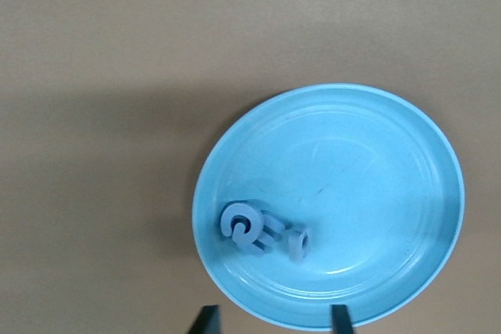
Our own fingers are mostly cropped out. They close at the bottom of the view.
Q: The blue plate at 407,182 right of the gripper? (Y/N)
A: Y
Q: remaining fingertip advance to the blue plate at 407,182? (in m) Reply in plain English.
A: To be level with the blue plate at 407,182, the gripper must still advance 0.105 m.
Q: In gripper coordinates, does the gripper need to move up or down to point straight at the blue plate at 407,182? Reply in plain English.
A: To aim directly at the blue plate at 407,182, the end effector must shift, in its own frame, up.
